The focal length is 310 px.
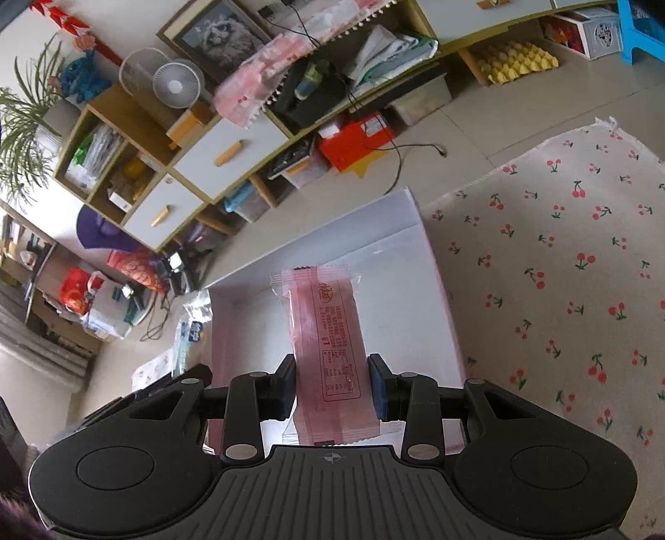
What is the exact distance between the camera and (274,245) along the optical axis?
1.006 m

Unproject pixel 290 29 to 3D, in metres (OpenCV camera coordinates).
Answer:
(-0.124, -0.742, 0.660)

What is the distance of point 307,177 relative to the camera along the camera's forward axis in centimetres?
103.1

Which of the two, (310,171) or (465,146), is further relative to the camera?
(310,171)

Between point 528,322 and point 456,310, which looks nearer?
point 528,322

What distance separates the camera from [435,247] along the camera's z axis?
24.7cm

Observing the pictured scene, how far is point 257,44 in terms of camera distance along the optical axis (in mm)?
800

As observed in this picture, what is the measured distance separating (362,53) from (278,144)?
38.7 centimetres

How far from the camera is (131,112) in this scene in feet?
2.558

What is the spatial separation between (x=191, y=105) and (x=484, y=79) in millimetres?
943

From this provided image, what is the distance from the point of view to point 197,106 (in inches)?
31.35

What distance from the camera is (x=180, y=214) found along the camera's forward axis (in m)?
1.046

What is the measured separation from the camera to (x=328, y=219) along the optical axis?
89.7 cm

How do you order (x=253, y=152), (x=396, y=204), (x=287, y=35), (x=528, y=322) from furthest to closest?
1. (x=253, y=152)
2. (x=287, y=35)
3. (x=396, y=204)
4. (x=528, y=322)

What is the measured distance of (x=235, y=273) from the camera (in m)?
0.313

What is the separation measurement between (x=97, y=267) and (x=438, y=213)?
1.941 m

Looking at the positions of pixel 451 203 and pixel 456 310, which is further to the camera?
pixel 451 203

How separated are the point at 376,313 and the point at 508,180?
16.7 centimetres

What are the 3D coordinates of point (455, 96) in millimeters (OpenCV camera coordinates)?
(407, -635, 839)

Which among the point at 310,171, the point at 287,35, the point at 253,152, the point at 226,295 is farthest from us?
the point at 310,171

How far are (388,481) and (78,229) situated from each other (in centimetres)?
151.3

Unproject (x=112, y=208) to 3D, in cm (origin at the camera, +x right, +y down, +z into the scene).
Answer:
(-89.5, -31.7, 99.5)

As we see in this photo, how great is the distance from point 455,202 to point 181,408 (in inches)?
10.18
